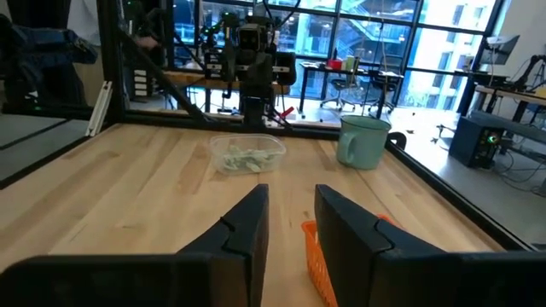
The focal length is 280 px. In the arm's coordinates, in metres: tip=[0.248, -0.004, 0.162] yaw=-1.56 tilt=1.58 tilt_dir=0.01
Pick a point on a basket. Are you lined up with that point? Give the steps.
Basket: pixel (317, 269)
Going straight down, the gripper lands: below the picture
Error right in the picture ≈ 0.045 m
Error up in the picture ≈ 0.125 m
Picture right, in the arm's axes = (cos(yaw), sin(yaw)) = (cos(-1.56), sin(-1.56)) = (0.011, -1.000)
Picture up, in the arm's axes = (-sin(yaw), cos(yaw)) = (1.000, 0.011)
Move = error right · picture right + error up · picture up = 0.045 · (0.011, -1.000) + 0.125 · (1.000, 0.011) = (0.125, -0.044) m
Goal = tip + move = (0.248, -0.004) + (0.125, -0.044) = (0.373, -0.048) m
Distance to move = √(0.125² + (-0.044)²) = 0.133 m
Lined up (within 0.02 m)? 0.133 ≥ 0.02, so no
